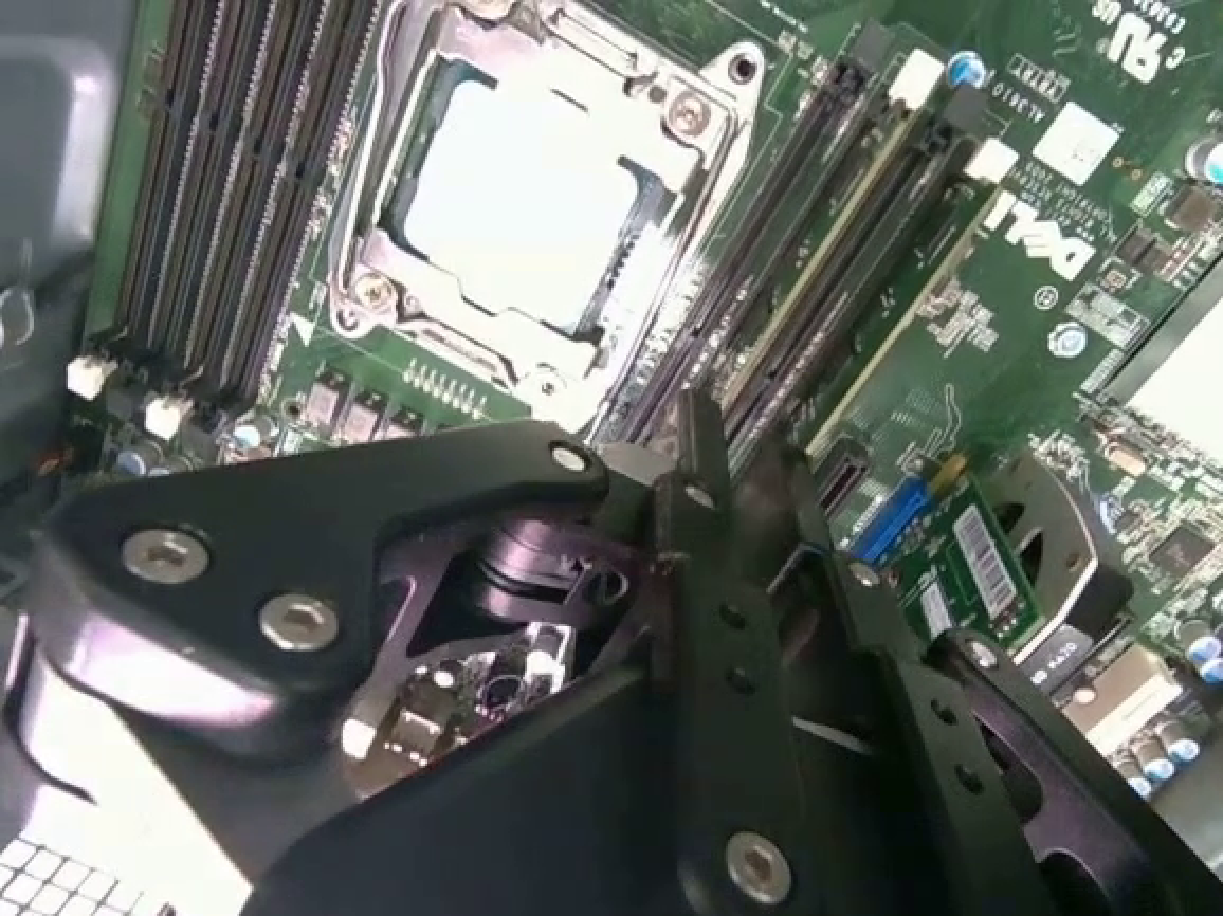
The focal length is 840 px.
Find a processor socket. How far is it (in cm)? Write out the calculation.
Position in the image: (542, 163)
Edges: (355, 158), (697, 245)
Apparent span = √((697 − 355)² + (245 − 158)²) = 353 px
Real span ≈ 7.8 cm
Distance from the camera = focal length × real span / apparent span = 840 × 7.8 / 353 = 18.6 cm
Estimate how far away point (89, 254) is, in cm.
20.5
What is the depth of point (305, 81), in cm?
17.8
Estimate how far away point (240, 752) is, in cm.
6.7
